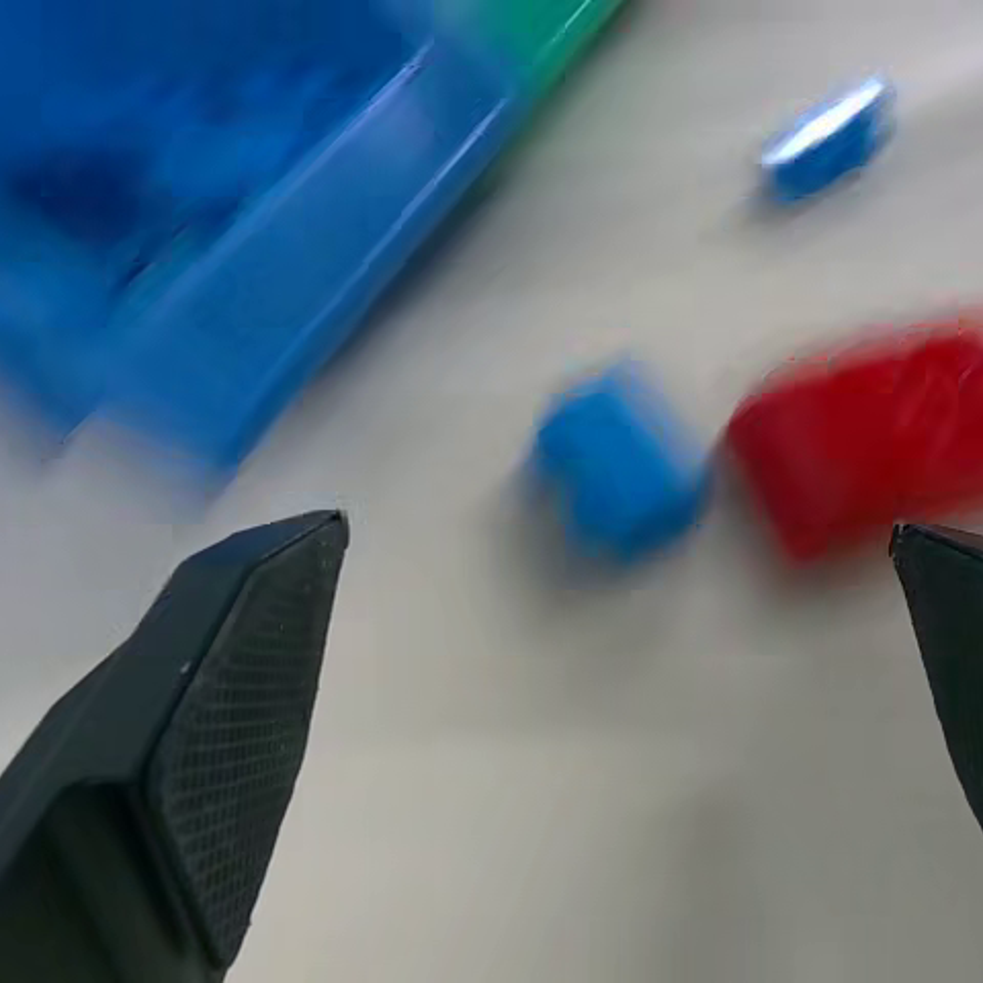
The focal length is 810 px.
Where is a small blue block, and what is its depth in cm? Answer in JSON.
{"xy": [619, 469], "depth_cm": 14.7}
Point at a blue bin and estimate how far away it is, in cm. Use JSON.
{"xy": [216, 310], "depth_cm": 14.8}
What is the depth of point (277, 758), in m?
0.077
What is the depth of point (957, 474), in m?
0.131
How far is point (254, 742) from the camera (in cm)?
7.2
